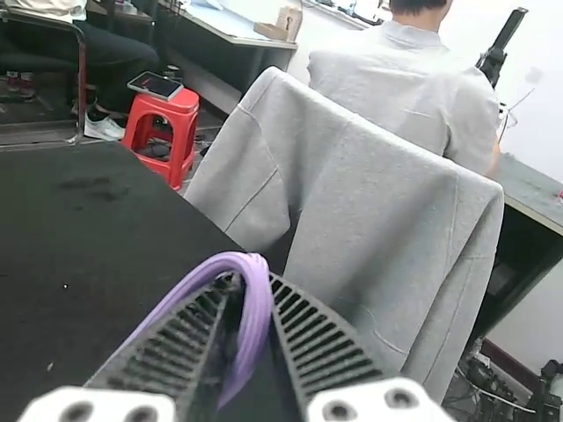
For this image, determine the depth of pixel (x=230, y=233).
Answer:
844 millimetres
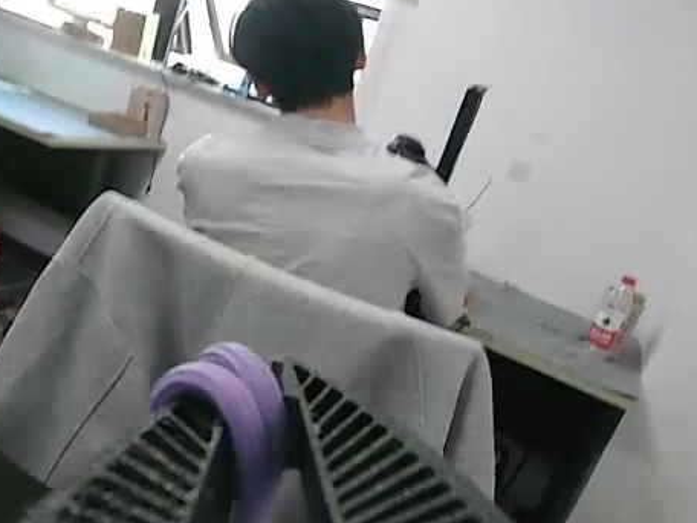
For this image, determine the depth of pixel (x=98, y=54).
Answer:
2447 millimetres
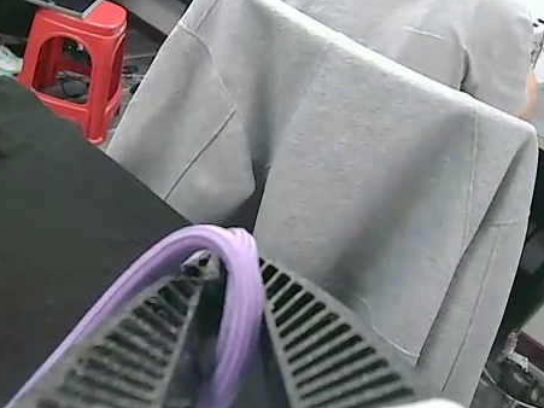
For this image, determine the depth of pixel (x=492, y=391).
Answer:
1556 millimetres
